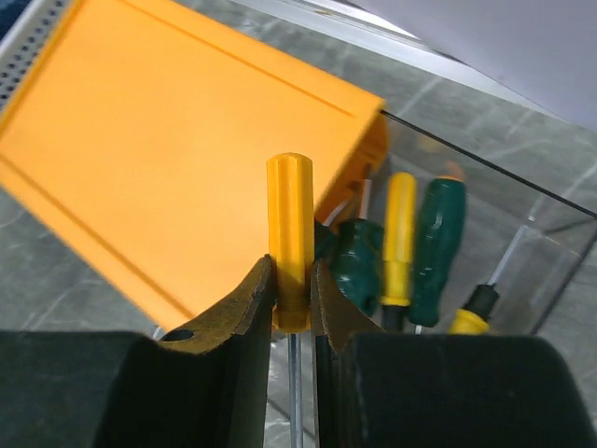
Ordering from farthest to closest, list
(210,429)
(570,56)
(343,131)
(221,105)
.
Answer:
(570,56), (221,105), (343,131), (210,429)

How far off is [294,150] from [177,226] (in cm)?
7.7

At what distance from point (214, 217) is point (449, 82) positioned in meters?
0.248

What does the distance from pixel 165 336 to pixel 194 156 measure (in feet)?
0.496

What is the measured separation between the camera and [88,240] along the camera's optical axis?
216 millimetres

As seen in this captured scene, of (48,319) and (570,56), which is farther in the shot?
(48,319)

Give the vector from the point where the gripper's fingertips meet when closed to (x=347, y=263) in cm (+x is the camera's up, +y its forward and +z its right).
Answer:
(-0.5, 6.1, 2.9)

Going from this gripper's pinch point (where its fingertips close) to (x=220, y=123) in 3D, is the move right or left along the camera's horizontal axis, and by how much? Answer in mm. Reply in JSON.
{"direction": "left", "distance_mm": 43}

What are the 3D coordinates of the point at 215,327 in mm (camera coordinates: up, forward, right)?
(-23, 80, -20)

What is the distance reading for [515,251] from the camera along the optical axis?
28.9 centimetres

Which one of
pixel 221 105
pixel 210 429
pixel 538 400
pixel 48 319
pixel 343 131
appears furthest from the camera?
pixel 48 319

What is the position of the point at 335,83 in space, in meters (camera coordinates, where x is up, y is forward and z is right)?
(0.072, 0.189, 0.015)

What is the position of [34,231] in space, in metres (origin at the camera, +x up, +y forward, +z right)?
(-0.010, 0.422, -0.316)

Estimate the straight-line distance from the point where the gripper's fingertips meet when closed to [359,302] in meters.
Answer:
0.072

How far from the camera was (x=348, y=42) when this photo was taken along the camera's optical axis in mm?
356

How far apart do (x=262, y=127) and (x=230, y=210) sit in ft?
0.158

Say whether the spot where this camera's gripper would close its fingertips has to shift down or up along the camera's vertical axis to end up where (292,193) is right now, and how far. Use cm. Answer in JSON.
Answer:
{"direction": "up", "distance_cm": 2.9}

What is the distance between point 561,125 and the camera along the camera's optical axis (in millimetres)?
294

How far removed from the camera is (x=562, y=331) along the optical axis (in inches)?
10.72

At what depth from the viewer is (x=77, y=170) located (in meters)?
0.228

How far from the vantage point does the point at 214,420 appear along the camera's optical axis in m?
0.059

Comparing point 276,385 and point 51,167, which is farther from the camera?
point 276,385

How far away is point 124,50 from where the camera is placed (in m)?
0.233

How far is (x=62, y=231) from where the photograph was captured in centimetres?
22.3

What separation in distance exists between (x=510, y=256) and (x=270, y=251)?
0.232 metres

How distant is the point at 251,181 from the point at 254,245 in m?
0.035

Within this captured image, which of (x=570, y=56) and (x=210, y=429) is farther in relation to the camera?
(x=570, y=56)
